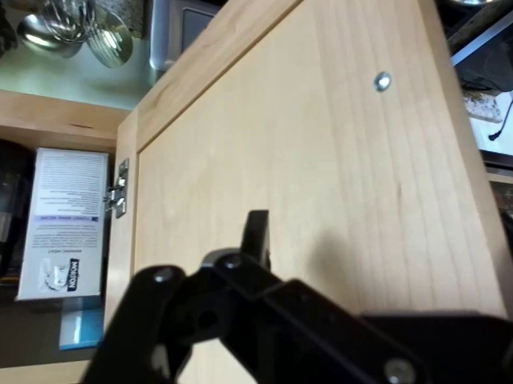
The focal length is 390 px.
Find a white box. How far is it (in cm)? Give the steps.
Position in the image: (66, 224)
Opposite edges: (58, 298), (69, 150)
Size in the image = sqrt((69 - 58)^2 + (298 - 150)^2) = 148 px
Real size: about 16.7 cm
Distance = focal length * real size / size in the image = 390 * 16.7 / 148 = 44.0 cm
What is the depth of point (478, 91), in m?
1.392
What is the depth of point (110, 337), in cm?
8.5
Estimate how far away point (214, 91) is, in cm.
28.9
